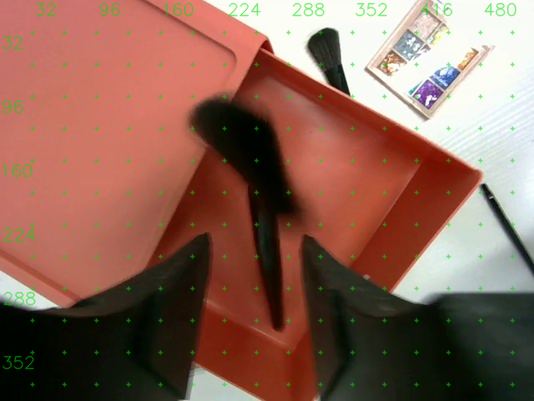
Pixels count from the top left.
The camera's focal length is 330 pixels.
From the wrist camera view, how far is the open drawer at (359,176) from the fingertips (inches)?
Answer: 4.2 in.
